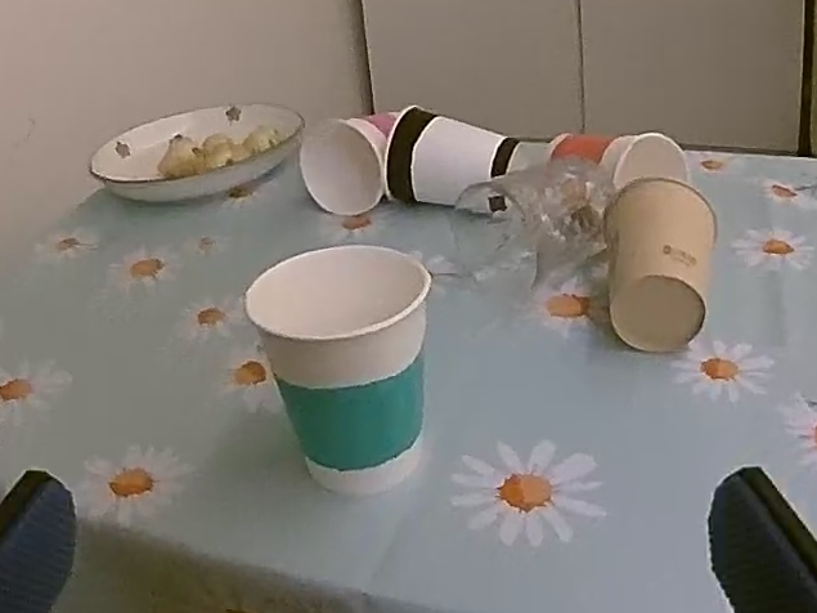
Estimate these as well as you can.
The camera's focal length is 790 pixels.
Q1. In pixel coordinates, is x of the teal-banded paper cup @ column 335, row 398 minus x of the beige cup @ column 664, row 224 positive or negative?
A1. Negative

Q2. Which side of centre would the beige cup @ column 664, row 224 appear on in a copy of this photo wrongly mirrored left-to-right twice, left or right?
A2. Right

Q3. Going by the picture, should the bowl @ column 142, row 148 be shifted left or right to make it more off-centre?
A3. Left

